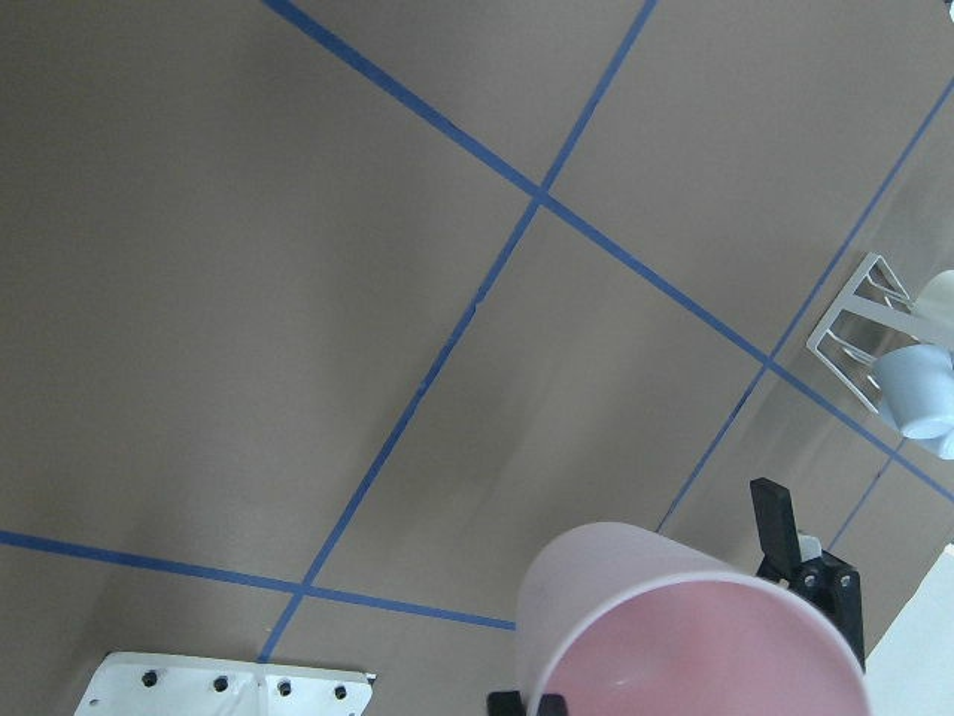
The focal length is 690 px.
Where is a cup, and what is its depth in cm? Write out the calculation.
Pixel: (915, 376)
Edge pixels: (908, 346), (925, 438)
Size in pixels = sqrt((925 - 908)^2 + (438 - 346)^2) = 94 px
Real size ≈ 10.0 cm
Distance from the camera = focal length * real size / size in pixels = 690 * 10.0 / 94 = 73.4 cm
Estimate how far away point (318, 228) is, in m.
0.488
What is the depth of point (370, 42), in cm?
45.6
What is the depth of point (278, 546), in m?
0.576
